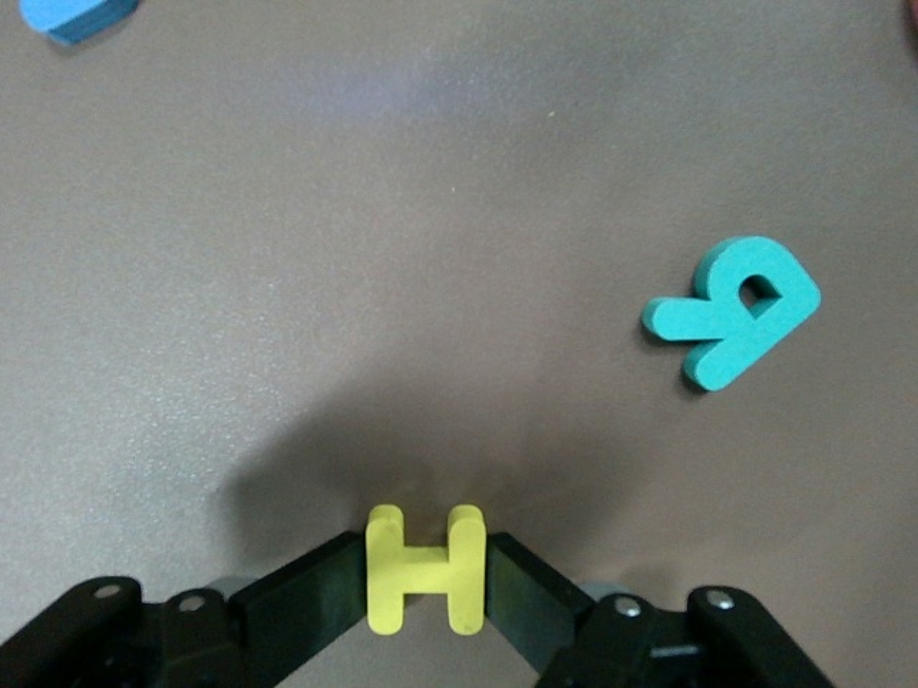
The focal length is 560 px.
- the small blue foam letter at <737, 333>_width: 0.029 m.
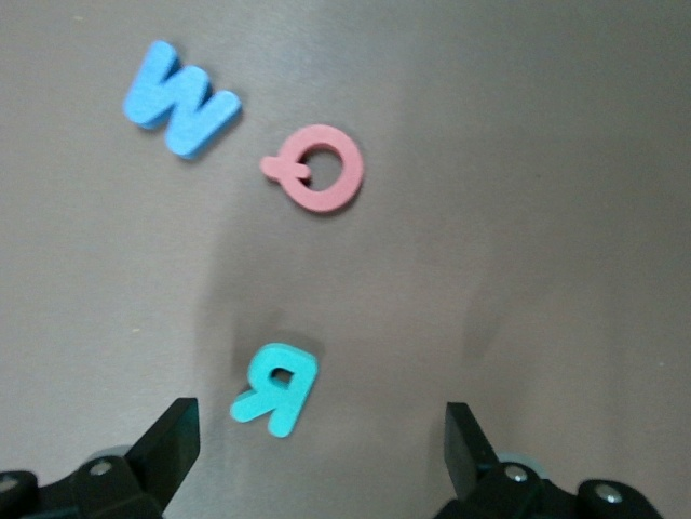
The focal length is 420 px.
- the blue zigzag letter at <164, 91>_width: 0.036 m.
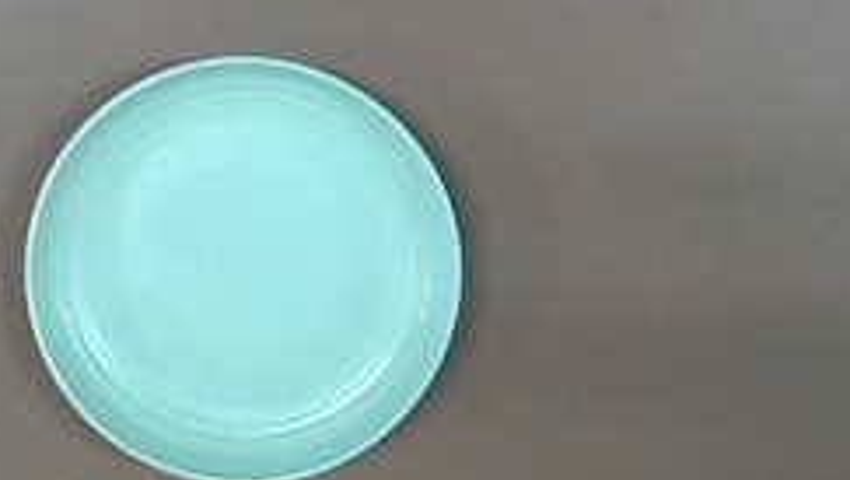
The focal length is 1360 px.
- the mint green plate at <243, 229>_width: 0.198 m.
